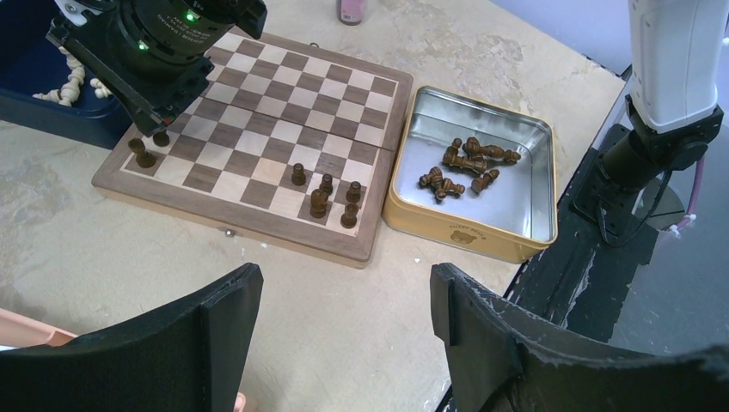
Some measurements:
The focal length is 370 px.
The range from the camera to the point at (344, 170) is 42 centimeters.
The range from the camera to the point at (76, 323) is 32 centimeters.
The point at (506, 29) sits 65 centimeters from the camera.
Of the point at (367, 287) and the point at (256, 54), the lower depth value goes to the point at (367, 287).
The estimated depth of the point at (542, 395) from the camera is 6 centimeters.
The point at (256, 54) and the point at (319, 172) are 20 centimeters apart.
